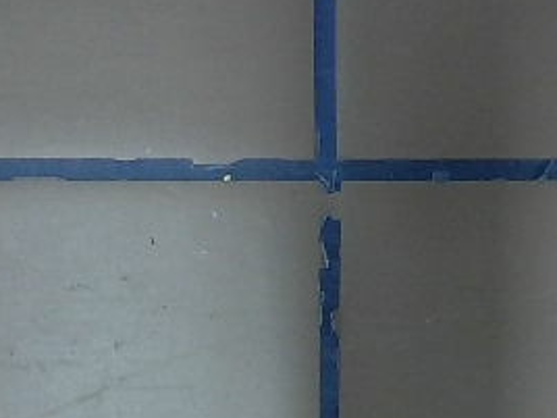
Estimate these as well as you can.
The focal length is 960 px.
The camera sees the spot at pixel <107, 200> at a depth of 45.5 centimeters.
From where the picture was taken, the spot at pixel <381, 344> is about 46.3 centimeters away.
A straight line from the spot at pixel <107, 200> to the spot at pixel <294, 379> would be 12.2 centimeters long.
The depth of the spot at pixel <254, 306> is 46.1 centimeters.
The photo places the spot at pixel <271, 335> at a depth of 46.3 centimeters.
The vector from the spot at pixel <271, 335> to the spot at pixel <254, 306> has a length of 1.6 centimeters.
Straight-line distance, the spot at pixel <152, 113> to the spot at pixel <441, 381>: 18.7 centimeters.
